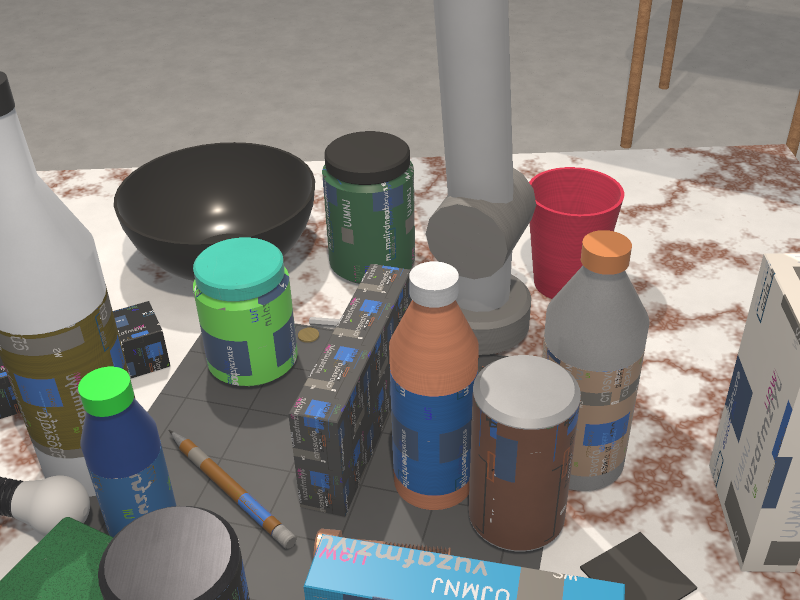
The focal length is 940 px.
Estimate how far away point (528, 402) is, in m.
0.564
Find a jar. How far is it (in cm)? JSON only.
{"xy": [245, 311], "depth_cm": 70.9}
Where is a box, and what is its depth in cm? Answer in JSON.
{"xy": [348, 394], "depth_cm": 61.6}
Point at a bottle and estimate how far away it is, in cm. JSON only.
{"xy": [599, 354], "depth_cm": 59.0}
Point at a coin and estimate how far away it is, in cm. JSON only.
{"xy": [308, 335], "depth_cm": 80.9}
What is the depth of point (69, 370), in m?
0.604
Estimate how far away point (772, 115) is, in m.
2.468
